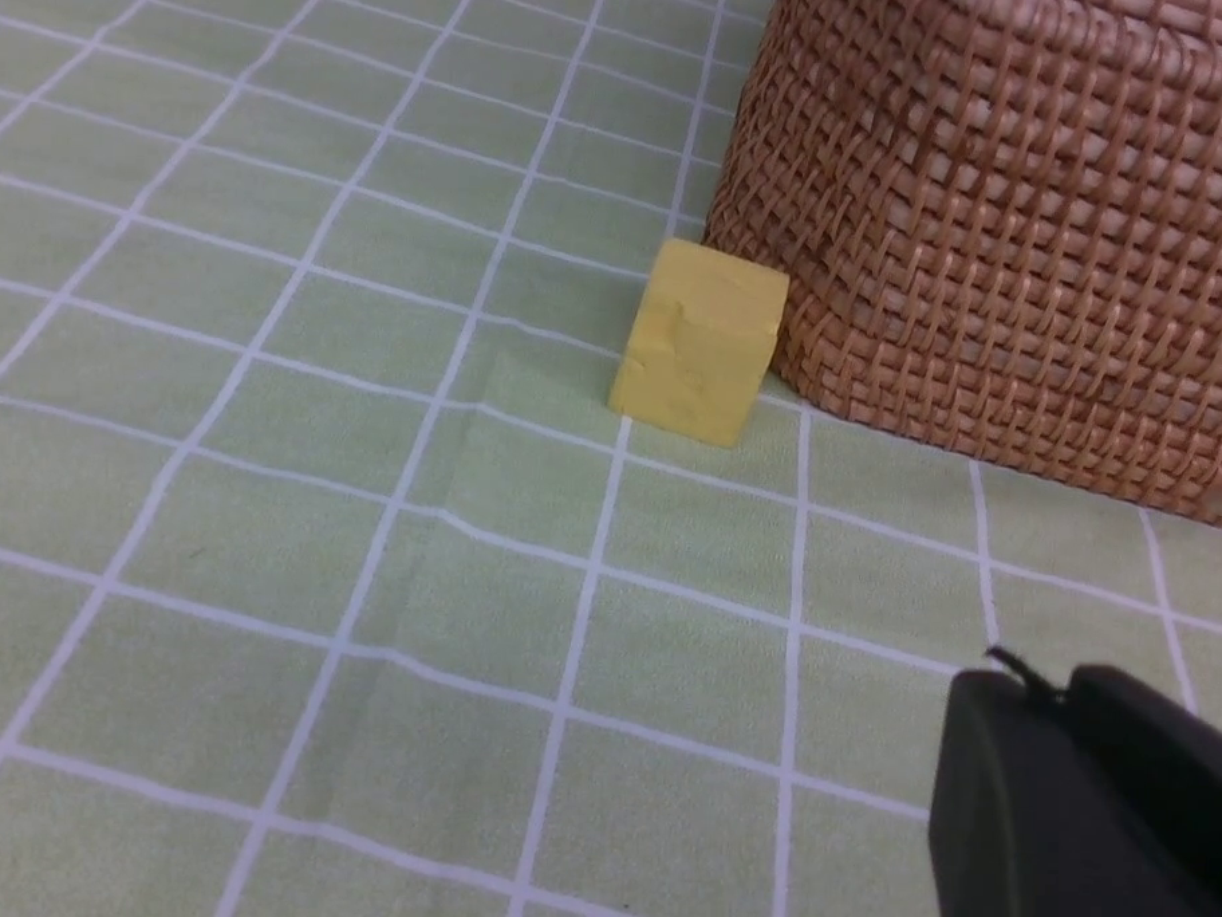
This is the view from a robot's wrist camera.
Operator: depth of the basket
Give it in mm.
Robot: 281 millimetres
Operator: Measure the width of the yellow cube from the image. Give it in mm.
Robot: 34 millimetres
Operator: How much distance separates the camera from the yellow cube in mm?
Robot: 292 millimetres
